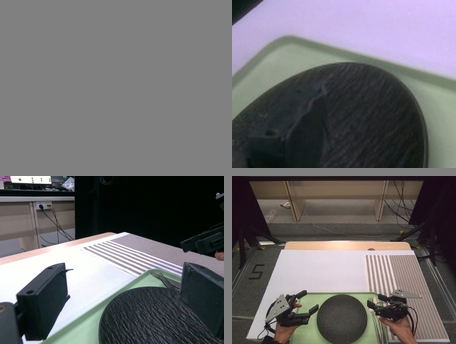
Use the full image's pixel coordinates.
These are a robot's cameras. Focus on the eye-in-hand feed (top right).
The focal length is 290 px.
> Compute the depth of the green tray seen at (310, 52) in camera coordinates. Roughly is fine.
14 in
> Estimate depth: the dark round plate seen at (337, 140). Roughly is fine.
9 in
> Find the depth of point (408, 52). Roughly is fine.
11 in
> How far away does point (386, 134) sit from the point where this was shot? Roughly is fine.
8 in
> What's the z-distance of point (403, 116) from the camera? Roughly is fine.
8 in
